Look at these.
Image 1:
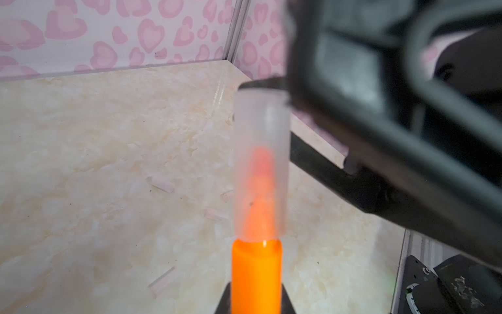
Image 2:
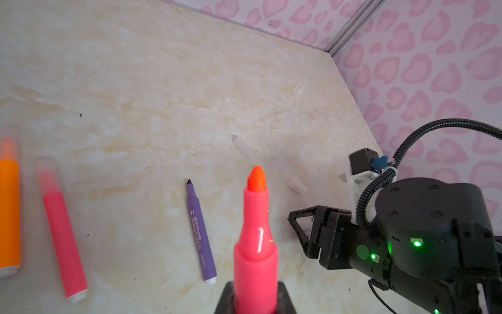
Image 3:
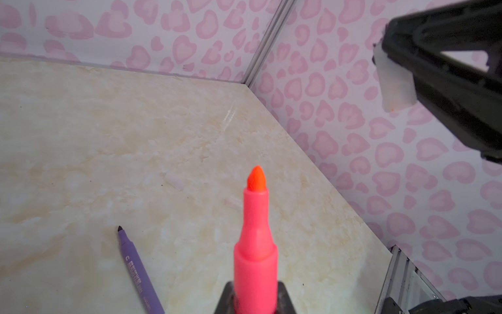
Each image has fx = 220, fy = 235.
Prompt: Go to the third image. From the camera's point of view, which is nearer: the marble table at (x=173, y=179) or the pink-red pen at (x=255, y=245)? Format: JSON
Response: {"answer": "pink-red pen"}

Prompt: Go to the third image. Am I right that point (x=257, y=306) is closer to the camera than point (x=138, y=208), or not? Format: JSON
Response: {"answer": true}

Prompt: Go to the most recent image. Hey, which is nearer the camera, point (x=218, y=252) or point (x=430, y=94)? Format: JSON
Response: {"answer": "point (x=430, y=94)"}

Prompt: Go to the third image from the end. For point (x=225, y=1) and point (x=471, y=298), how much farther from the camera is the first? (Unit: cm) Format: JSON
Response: {"answer_cm": 40.7}

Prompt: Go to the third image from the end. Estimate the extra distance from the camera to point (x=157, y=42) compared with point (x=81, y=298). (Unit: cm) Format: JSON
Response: {"answer_cm": 36.9}

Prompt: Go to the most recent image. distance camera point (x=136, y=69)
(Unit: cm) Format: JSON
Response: {"answer_cm": 58.2}

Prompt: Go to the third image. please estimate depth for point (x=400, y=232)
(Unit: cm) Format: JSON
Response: {"answer_cm": 63.7}

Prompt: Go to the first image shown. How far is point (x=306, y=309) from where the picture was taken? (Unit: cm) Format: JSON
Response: {"answer_cm": 30.3}

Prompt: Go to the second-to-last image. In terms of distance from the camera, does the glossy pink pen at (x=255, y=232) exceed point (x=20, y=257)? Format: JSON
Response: {"answer": false}

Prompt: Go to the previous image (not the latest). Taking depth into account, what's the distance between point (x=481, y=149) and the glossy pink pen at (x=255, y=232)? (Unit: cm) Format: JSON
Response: {"answer_cm": 70.1}

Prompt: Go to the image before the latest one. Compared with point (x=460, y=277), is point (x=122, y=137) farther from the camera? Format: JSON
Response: {"answer": true}

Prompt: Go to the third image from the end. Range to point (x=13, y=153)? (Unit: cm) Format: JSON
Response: {"answer_cm": 30.9}

